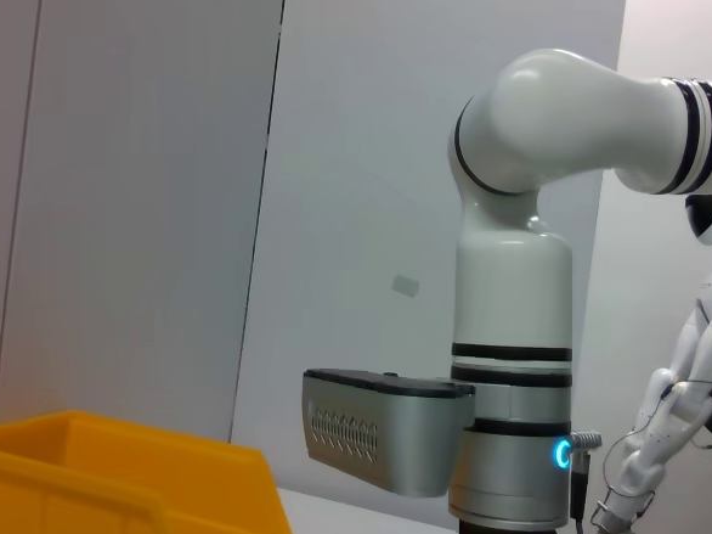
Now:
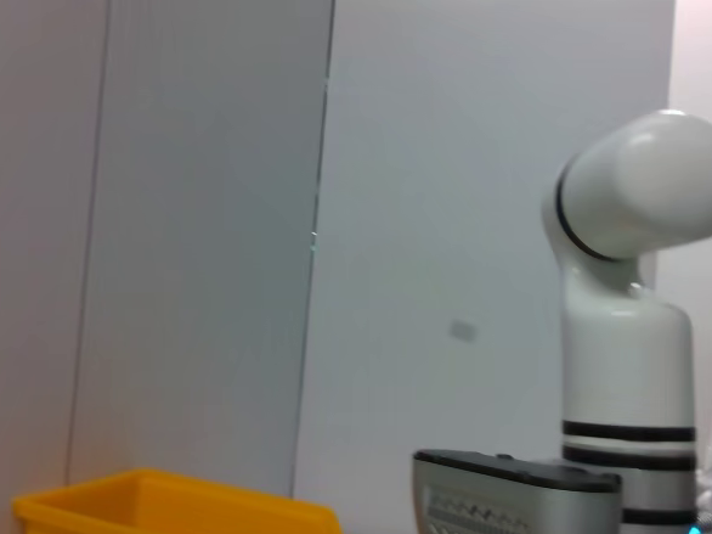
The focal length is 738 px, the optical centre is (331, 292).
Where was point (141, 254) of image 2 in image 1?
[74, 192]
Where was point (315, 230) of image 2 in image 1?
[262, 184]
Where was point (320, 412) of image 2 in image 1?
[260, 363]
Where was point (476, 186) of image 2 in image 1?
[423, 141]
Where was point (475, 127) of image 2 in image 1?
[424, 80]
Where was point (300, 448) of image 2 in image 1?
[239, 397]
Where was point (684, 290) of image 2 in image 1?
[627, 257]
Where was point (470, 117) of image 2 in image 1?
[420, 70]
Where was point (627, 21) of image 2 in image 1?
out of view
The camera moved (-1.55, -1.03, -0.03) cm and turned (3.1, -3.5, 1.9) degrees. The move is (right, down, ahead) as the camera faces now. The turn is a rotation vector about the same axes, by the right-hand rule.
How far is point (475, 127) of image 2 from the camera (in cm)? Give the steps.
Same point in image 1: (424, 80)
Lens distortion: small
With the camera's turn undone = (424, 80) rotated by (-3.1, 3.5, -1.9) degrees = (462, 117)
Disparity in x = 462 − 475 = -13 px
Pixels from centre = 462 − 331 = 131 px
Depth = (focal length × move right − pixels from centre × move ahead) / disparity = (738 × (-1.55) − 131 × (-0.03)) / (-13) = (-1143.9 − (-3.93)) / (-13) = -1139.97 / (-13) = 87.7 cm
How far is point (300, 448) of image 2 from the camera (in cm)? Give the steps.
Same point in image 1: (239, 397)
Lens distortion: small
With the camera's turn undone = (239, 397) rotated by (-3.1, 3.5, -1.9) degrees = (288, 440)
Disparity in x = 288 − 300 = -12 px
Pixels from centre = 288 − 331 = -43 px
Depth = (focal length × move right − pixels from centre × move ahead) / disparity = (738 × (-1.55) − (-43) × (-0.03)) / (-12) = (-1143.9 − 1.29) / (-12) = -1145.19 / (-12) = 95.4 cm
